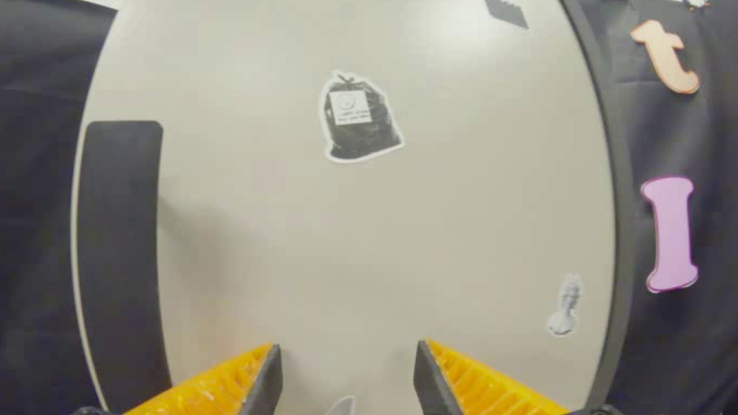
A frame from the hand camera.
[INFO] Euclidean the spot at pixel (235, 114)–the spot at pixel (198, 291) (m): 0.10
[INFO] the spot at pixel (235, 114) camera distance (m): 0.16
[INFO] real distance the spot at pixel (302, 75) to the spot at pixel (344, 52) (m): 0.03
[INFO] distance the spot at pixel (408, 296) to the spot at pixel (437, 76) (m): 0.15
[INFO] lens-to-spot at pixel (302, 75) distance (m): 0.17
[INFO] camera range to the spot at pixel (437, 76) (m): 0.20
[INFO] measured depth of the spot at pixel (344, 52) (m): 0.18
